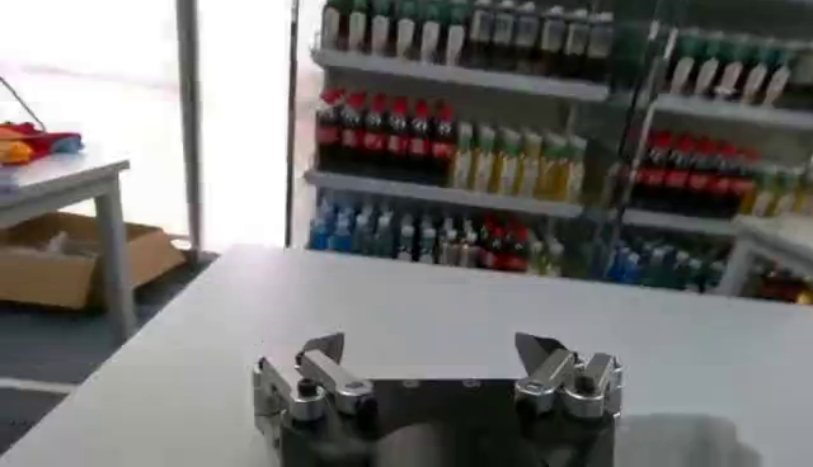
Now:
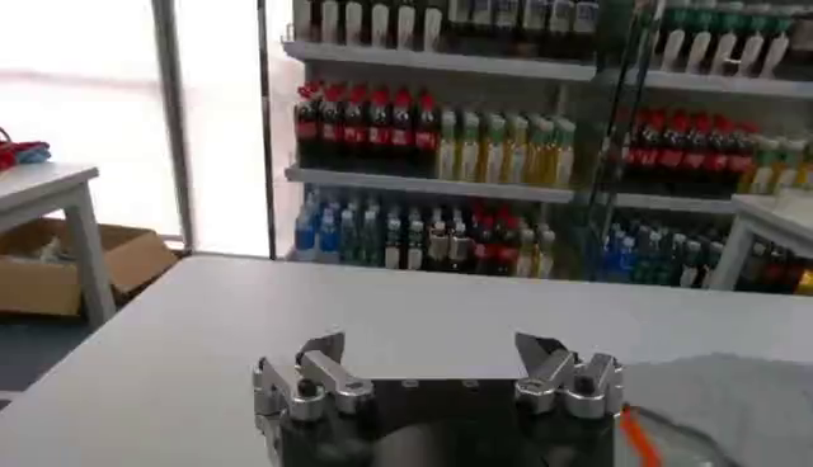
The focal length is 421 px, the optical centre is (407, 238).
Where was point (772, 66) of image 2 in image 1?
[774, 97]
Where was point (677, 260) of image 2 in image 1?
[680, 277]
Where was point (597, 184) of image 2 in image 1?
[606, 201]
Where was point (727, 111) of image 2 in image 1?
[728, 137]
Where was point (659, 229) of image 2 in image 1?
[663, 246]
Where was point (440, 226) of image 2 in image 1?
[451, 234]
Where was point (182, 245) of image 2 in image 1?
[189, 245]
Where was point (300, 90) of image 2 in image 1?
[323, 97]
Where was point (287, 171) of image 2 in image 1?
[306, 174]
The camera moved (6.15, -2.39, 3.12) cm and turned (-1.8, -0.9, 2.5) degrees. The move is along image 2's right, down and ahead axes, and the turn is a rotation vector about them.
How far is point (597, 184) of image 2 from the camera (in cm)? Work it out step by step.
In image 1: (606, 201)
Lens distortion: small
Without the rotation = (606, 201) rotated by (1.8, 0.9, -2.5) degrees = (613, 178)
Parallax in x = 613 - 597 = 16 px
Pixels from centre = 613 - 407 = 206 px
Depth = (focal length * move right - pixels from centre * move ahead) / parallax = (421 * 6.15 - 206 * 3.12) / 16 = (2589.15 - 642.72) / 16 = 1946.43 / 16 = 121.7 cm
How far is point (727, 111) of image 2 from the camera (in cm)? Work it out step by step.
In image 1: (728, 137)
Lens distortion: small
Without the rotation = (728, 137) rotated by (1.8, 0.9, -2.5) degrees = (736, 107)
Parallax in x = 736 - 727 = 9 px, too small to triangulate
Estimated depth: about 154.5 cm
